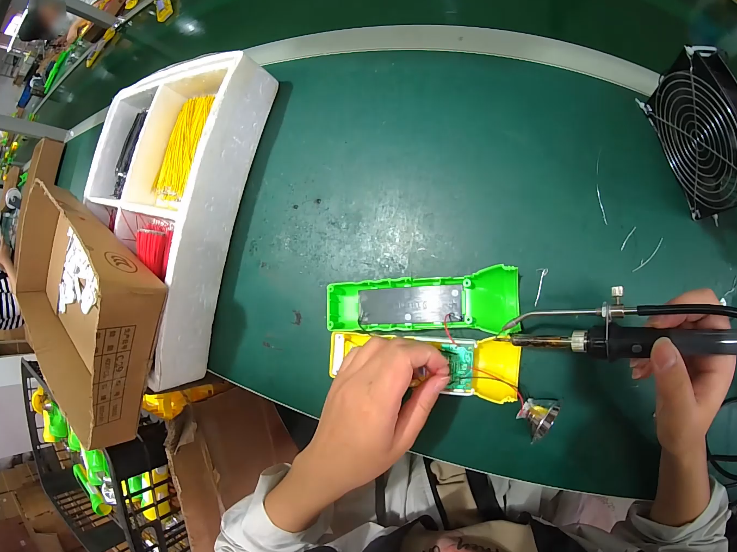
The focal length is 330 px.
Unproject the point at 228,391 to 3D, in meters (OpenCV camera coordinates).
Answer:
(-0.229, 0.187, 0.489)

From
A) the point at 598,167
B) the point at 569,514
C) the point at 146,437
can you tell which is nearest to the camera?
the point at 598,167

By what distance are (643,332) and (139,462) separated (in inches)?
21.08

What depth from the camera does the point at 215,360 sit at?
1.182 feet

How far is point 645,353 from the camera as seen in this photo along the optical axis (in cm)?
12.7

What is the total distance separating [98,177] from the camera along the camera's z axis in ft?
1.261

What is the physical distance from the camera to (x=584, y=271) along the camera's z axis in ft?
0.779

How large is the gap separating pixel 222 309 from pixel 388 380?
0.805 feet

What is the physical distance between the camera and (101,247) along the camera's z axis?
0.257m

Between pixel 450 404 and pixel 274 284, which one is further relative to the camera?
pixel 274 284

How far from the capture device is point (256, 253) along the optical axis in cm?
34.6

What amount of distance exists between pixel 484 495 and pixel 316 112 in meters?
0.471

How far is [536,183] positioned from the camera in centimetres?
25.5

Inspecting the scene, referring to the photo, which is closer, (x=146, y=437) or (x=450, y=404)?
(x=450, y=404)

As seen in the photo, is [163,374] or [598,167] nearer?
[598,167]

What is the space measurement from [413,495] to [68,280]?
601mm

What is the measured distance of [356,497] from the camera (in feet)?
1.278

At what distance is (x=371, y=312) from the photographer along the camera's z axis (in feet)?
0.956

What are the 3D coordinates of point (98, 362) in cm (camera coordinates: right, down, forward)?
(-24.4, 7.3, 22.0)

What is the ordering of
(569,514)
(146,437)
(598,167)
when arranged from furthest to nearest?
(146,437) > (569,514) > (598,167)

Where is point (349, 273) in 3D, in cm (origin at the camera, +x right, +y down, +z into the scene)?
(-1.8, -0.2, 30.8)

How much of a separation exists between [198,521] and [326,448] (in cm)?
33.8

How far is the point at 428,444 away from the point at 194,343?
10.75 inches
